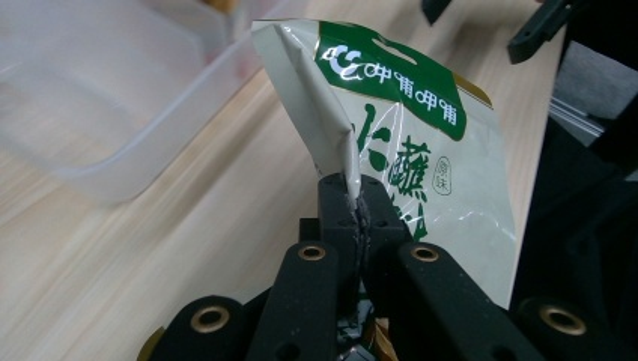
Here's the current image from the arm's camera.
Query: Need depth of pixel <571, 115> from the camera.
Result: Somewhere near 47.2 inches.
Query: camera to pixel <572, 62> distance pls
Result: 53.5 inches, roughly.
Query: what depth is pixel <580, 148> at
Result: Looks like 13.6 inches.
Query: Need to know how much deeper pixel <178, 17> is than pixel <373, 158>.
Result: The gap is 3.8 inches.
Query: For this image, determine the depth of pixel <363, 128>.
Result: 4.6 inches, roughly.
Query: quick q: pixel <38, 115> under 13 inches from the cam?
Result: Yes
